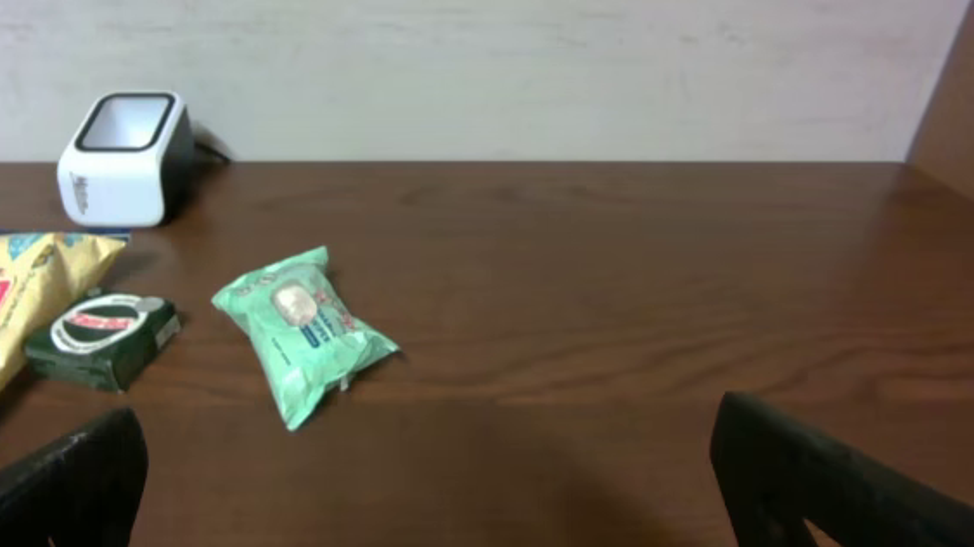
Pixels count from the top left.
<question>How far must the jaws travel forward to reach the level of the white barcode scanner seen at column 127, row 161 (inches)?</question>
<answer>14.7 inches.</answer>
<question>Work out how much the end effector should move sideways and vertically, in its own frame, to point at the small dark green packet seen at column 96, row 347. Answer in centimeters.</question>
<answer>Left 18.3 centimeters, down 11.3 centimeters.</answer>
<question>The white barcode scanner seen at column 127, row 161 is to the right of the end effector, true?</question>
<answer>Nope.</answer>
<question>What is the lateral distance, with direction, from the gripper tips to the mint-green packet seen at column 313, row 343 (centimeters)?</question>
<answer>Left 5.8 centimeters.</answer>
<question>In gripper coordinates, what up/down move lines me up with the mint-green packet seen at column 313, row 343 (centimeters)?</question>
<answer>Down 10.8 centimeters.</answer>
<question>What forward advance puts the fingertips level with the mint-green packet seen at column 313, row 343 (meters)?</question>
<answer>0.191 meters.</answer>
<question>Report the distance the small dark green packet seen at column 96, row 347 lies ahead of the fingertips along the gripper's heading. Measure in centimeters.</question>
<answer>19.2 centimeters.</answer>
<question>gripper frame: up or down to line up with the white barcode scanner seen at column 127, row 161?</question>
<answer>Down.</answer>
